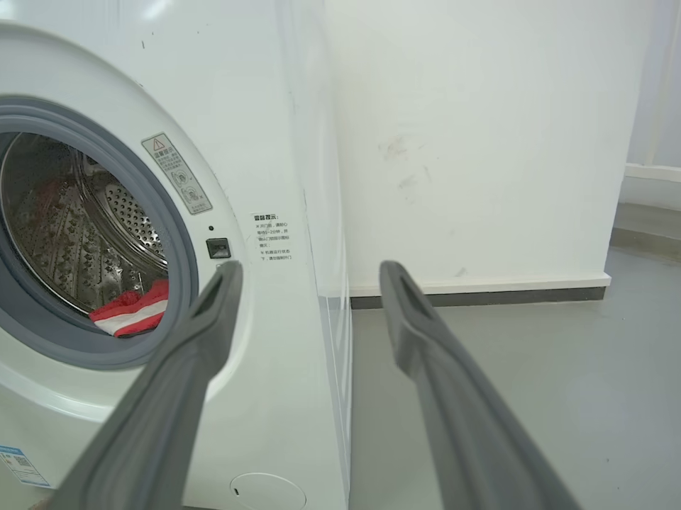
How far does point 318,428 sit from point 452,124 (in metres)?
0.731

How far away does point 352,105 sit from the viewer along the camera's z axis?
85.0 cm

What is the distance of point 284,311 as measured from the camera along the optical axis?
361 millimetres

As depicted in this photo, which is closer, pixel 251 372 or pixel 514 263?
pixel 251 372

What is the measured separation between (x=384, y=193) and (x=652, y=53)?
3.373 feet

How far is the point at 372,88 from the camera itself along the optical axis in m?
0.831

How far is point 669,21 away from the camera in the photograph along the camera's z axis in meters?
1.116

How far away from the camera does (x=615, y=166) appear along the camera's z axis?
2.860 ft

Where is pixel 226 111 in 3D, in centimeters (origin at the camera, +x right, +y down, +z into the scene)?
(-9.3, -11.7, 27.7)

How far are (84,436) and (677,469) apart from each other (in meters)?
0.941

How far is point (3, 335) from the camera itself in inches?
17.10

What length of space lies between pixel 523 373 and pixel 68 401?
34.17 inches

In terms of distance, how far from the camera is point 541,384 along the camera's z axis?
0.776 meters

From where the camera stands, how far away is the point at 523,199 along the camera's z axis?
35.93 inches

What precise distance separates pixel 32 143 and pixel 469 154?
2.983 ft

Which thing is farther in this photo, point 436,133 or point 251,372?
point 436,133

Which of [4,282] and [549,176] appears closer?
[4,282]

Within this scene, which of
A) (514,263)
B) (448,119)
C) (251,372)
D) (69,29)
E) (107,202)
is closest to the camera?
(69,29)

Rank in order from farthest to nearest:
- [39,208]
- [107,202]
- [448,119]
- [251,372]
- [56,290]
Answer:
[448,119], [107,202], [39,208], [56,290], [251,372]

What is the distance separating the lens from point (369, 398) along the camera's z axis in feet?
2.563

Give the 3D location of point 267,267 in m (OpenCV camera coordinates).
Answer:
(-0.072, 0.012, 0.338)

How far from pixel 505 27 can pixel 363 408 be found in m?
0.865

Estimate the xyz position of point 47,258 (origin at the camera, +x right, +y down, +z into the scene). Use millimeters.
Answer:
(-561, 8, 611)
